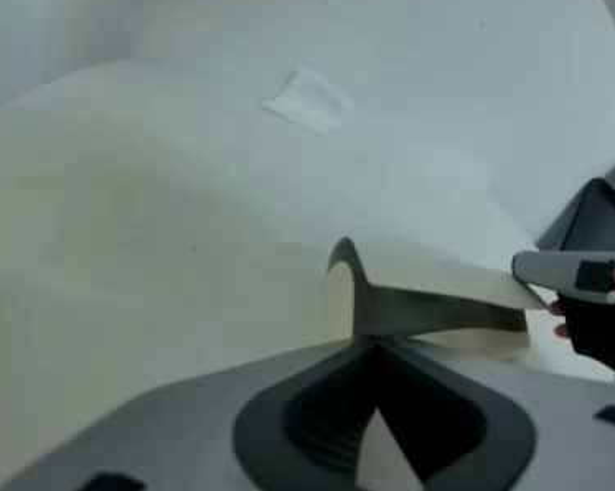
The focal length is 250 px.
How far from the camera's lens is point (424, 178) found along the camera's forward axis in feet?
1.250

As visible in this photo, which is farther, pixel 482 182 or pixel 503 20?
pixel 482 182

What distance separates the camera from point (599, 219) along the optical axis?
484 millimetres

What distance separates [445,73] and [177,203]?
1.476 feet

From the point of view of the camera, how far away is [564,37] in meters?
0.215

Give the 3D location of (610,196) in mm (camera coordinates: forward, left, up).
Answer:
(433, -1012, 138)

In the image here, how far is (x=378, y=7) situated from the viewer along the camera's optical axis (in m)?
0.267

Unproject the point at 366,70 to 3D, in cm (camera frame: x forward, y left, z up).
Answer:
(33.9, -8.3, 28.7)

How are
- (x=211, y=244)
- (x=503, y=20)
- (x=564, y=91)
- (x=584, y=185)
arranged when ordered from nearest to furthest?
(x=211, y=244)
(x=503, y=20)
(x=564, y=91)
(x=584, y=185)

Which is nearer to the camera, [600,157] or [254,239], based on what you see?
[254,239]

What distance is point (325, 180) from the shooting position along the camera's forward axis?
26.4cm

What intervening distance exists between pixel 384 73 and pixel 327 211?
0.296 m

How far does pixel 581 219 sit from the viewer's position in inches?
20.07

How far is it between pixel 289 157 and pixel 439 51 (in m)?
0.326

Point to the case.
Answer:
(424, 297)

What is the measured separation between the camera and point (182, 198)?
0.576ft

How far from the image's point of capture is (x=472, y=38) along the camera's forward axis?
274 mm

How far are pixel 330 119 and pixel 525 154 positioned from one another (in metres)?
0.484
